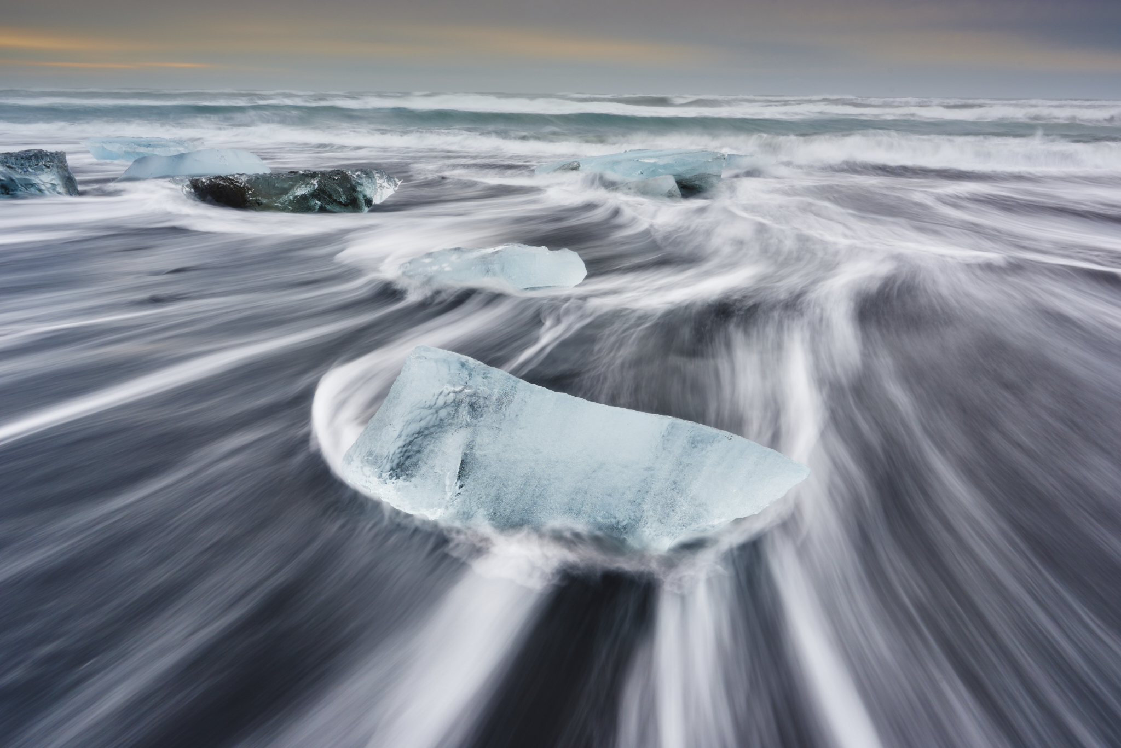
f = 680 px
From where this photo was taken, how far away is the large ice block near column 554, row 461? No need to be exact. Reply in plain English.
The large ice block near column 554, row 461 sits about 5 feet away.
